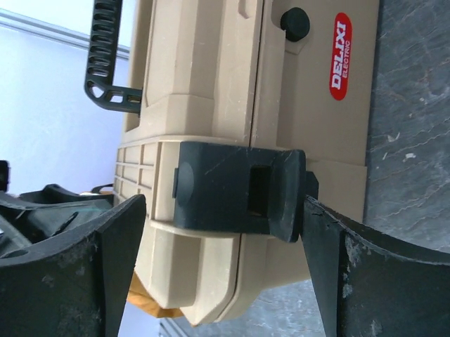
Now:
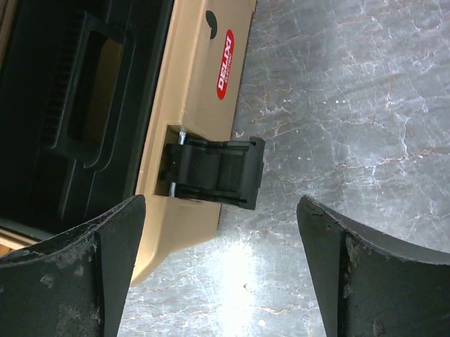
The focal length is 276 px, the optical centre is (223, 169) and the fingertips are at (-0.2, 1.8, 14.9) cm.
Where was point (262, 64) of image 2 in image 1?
[414, 35]
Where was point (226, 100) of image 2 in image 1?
[348, 99]
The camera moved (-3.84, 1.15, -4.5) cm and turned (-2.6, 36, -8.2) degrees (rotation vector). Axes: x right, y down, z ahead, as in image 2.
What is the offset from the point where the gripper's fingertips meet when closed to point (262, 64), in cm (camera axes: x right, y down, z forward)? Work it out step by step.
In image 1: (414, 35)
Lens distortion: small
Corrected for the turn = (414, 35) rotated by (2.6, -36, 8.2) degrees = (233, 59)
Parallax in x = 233 − 262 = -29 px
Pixels from centre = 233 − 223 = 10 px
Depth = (focal length × move right − pixels from centre × move ahead) / parallax = (276 × (-3.84) − 10 × (-4.5)) / (-29) = (-1059.84 − (-45)) / (-29) = -1014.84 / (-29) = 35.0 cm
Right of the camera = (x − centre x) × depth / focal length = (262 − 223) × 35.0 / 276 = 4.9 cm
Down from the camera = (y − centre y) × depth / focal length = (64 − 169) × 35.0 / 276 = -13.3 cm
Offset = (right, down, depth) − fingertips = (4.9, -13.3, 35.0) − (-0.2, 1.8, 14.9) = (5.1, -15.1, 20.1) cm
Would the fingertips close on that exact spot? no
